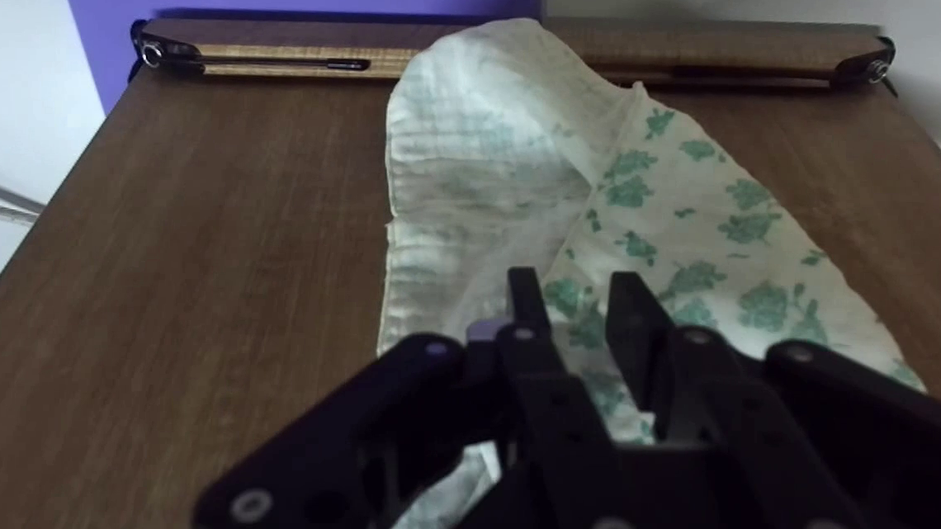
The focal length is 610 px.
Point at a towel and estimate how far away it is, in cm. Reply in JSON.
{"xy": [560, 178], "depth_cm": 25.8}
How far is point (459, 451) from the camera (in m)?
0.124
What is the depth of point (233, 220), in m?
0.242
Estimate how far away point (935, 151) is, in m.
0.288
